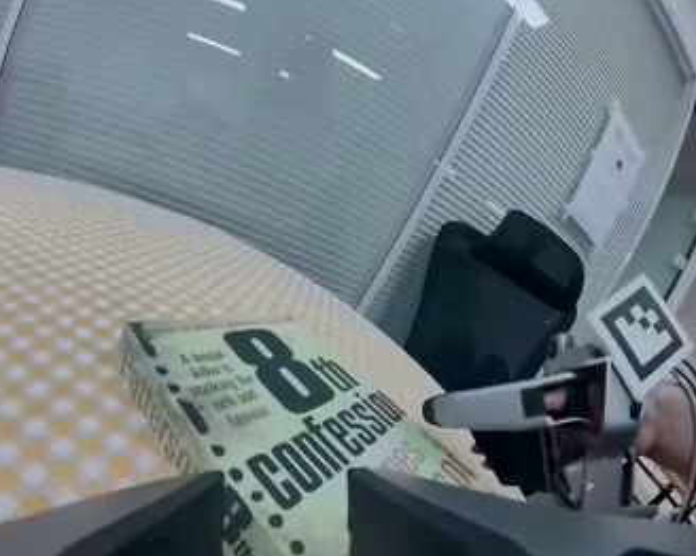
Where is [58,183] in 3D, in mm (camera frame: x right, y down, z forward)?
(-497, -188, 419)

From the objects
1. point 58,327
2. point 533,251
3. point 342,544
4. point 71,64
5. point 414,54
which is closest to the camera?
point 342,544

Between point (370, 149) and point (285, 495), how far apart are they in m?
0.772

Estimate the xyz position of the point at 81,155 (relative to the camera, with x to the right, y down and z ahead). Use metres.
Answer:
(-0.570, -0.296, 0.545)

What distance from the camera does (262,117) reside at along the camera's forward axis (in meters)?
0.665

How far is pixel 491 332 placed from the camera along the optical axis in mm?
886

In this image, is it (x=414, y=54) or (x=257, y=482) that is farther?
(x=414, y=54)

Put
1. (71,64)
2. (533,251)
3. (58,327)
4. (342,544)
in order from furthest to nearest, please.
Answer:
(533,251)
(71,64)
(58,327)
(342,544)

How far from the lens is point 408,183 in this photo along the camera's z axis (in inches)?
33.02

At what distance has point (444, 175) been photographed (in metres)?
0.853

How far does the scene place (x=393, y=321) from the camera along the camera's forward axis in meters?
0.980

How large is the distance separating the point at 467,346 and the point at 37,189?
1.028m

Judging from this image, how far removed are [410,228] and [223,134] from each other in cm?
52.1

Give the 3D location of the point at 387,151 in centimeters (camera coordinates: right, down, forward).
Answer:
(10.2, -31.0, 78.8)

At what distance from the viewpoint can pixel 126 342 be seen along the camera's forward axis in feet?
0.544

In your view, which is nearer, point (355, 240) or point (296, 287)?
point (296, 287)

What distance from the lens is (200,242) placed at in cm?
48.8

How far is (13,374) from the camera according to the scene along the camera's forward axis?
11.6 centimetres

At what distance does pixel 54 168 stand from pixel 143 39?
35.0cm

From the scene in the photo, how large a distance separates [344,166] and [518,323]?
2.097 feet

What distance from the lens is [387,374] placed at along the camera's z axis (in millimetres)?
392

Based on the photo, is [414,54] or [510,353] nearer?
[414,54]

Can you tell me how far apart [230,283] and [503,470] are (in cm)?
35.9
